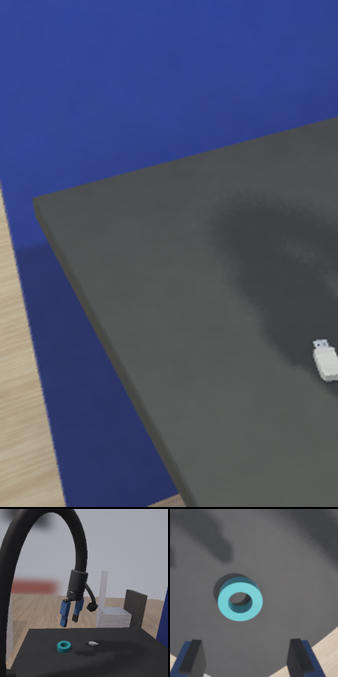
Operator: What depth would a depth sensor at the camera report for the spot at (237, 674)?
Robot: 31 centimeters.
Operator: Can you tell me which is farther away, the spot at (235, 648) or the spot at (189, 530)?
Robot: The spot at (235, 648).
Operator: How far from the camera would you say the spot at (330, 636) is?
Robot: 154 centimeters.
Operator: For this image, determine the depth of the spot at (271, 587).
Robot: 23 centimeters.
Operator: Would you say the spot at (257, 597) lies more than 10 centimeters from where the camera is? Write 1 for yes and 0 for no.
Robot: 1
